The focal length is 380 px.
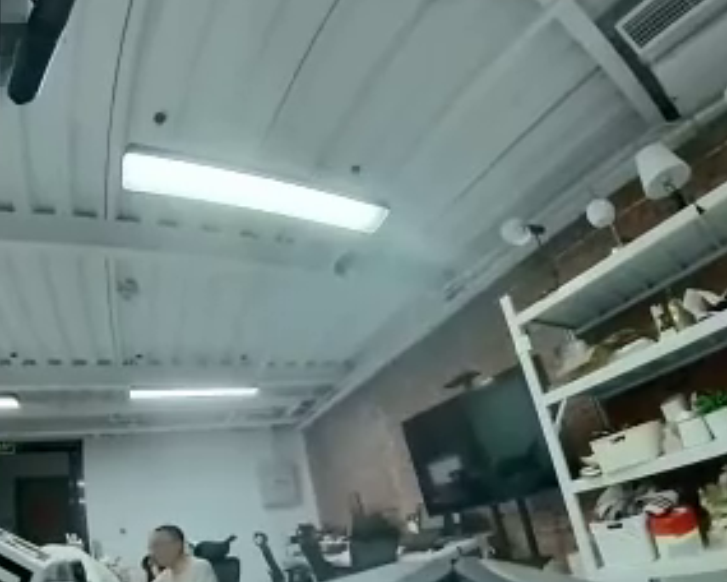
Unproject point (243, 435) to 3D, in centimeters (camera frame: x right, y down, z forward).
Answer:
(-178.5, 199.1, 532.7)

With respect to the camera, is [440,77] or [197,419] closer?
[440,77]

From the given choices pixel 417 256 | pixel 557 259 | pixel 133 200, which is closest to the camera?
pixel 133 200

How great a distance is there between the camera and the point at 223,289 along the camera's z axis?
2.99 m

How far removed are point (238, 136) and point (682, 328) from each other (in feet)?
7.02

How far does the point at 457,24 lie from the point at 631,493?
2270mm

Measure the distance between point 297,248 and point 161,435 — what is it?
3.83 metres

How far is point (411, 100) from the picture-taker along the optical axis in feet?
6.13

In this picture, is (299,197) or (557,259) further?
(557,259)

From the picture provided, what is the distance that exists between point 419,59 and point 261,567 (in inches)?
221.55

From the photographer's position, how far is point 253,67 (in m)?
1.62

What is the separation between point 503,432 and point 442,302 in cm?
139.0

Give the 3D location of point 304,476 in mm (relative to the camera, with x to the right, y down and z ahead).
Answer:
(-958, 2670, 5334)

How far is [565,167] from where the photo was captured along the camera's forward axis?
234.8cm

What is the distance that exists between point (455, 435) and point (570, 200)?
1640 mm

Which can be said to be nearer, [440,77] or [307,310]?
[440,77]

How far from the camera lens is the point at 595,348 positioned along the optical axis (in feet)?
5.01

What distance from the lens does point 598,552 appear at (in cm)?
121.1

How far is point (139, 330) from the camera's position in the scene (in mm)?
3198

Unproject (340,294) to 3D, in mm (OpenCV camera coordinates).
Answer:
(-197, 30, 3354)

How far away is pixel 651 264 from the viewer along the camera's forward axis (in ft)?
4.74

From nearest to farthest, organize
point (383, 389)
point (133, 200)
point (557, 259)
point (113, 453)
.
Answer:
point (133, 200) → point (557, 259) → point (383, 389) → point (113, 453)

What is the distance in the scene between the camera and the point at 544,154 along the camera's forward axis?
2247 mm
